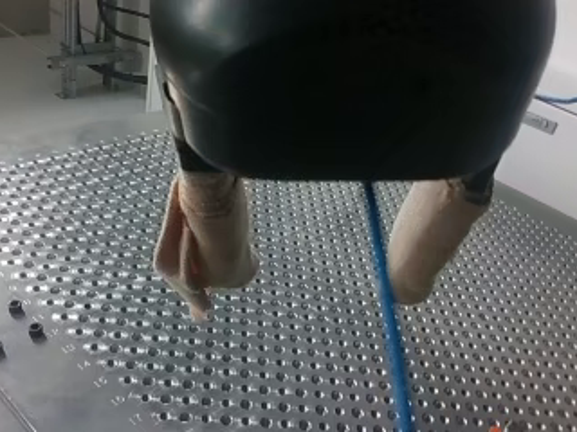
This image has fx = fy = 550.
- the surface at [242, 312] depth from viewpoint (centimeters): 47.8
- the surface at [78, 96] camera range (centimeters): 231.8
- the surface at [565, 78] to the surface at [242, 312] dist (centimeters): 90.3
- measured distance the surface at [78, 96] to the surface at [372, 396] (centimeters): 220.9
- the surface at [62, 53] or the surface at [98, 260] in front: surface at [98, 260]
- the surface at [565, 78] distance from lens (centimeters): 107.5
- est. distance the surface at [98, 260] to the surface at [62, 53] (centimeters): 194.7
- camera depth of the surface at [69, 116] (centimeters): 216.2
